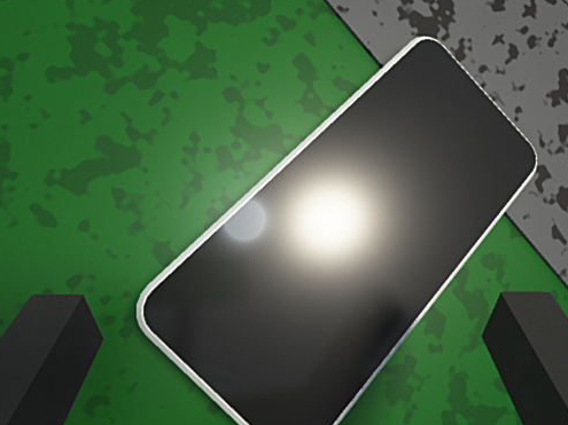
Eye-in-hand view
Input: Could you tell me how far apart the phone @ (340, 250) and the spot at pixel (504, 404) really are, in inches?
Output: Looks like 3.4 inches.
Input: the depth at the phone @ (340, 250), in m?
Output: Close to 0.125 meters.
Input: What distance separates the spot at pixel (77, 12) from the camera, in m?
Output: Estimated at 0.130 meters.
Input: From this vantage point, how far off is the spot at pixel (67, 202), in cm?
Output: Depth: 12.1 centimeters.
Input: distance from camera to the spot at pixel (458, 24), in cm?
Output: The camera is 15.9 centimeters from the spot at pixel (458, 24).
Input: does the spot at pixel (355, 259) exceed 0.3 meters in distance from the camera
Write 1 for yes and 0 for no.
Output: 0
